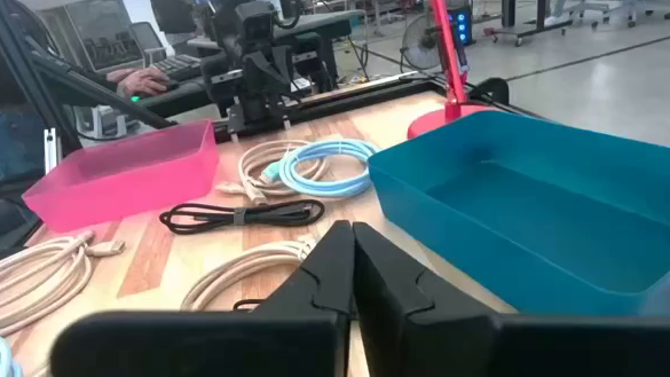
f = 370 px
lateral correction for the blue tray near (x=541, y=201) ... Right
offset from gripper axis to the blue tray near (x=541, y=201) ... Right 8.6 in / down 4.2 in
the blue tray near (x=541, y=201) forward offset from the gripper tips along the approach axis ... 9.9 in
